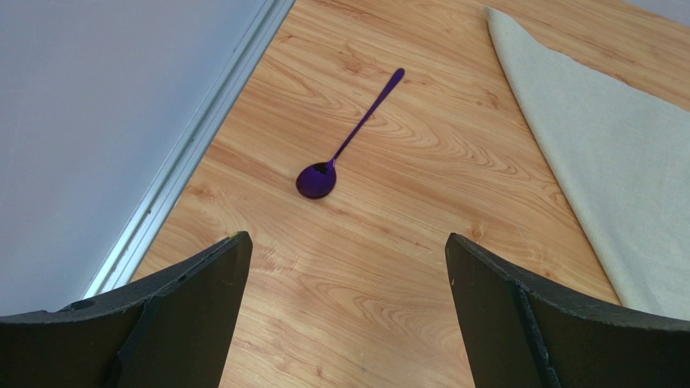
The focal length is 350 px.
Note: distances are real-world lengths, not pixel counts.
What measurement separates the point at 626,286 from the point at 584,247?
0.06 meters

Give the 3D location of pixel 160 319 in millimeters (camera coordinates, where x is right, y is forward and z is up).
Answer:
(-43, 79, -28)

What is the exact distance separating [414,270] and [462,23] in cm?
33.9

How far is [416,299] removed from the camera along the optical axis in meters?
0.38

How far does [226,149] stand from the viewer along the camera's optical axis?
40.3 cm

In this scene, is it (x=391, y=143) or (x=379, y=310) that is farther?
(x=391, y=143)

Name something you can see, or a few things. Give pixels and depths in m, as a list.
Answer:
- purple spoon (356, 129): 0.419 m

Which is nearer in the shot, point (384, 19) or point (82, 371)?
point (82, 371)

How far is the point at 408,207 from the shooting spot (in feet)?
1.32

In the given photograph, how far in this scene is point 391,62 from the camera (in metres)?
0.45

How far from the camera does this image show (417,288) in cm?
38.2

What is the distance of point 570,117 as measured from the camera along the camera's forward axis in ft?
1.47

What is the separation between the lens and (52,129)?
0.913 ft

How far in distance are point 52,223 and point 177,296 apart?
1.050ft

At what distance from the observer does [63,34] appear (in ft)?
0.84

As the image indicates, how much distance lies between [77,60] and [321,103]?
23.7cm

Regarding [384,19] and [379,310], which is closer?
[379,310]

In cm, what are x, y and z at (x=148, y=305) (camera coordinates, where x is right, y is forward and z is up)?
(-4.3, 7.4, -2.3)
